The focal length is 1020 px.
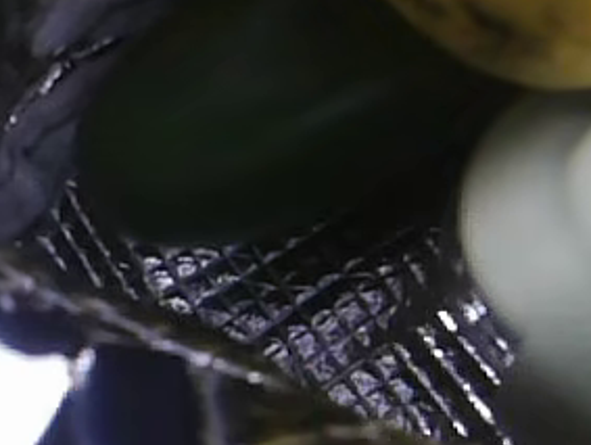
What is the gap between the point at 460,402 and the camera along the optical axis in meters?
0.178

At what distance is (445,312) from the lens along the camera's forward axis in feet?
0.601

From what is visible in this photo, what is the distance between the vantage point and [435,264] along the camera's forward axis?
0.609 feet

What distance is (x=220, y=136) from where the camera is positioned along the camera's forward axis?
0.153 metres

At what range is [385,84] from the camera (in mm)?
148

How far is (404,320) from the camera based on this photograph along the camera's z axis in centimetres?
18.3

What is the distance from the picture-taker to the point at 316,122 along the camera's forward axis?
15.0 cm

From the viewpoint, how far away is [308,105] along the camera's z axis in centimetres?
15.0

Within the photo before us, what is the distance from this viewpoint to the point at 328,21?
14.8cm

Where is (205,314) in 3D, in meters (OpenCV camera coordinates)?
(-0.016, 0.016, 0.182)

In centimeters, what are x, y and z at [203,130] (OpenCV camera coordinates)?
(-1.4, -1.4, 15.3)

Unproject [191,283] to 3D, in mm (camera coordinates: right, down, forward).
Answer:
(-19, 11, 185)
